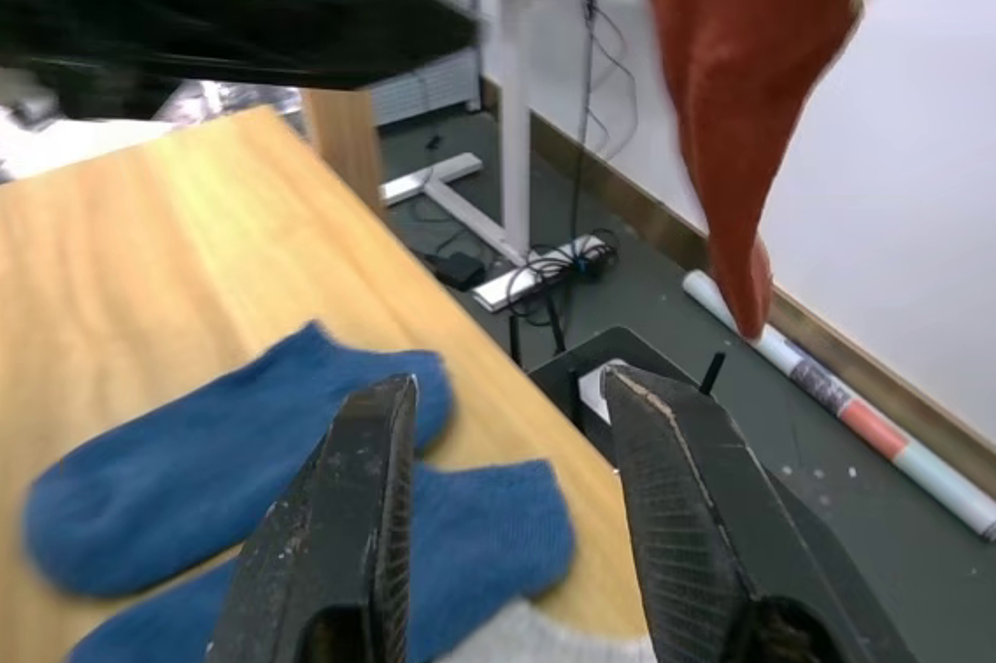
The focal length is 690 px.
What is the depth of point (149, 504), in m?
0.281
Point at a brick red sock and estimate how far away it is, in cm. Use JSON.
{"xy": [751, 35], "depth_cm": 20.1}
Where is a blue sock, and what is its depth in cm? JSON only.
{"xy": [177, 483], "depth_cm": 28.8}
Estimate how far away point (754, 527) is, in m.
0.064
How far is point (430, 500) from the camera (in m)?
0.277
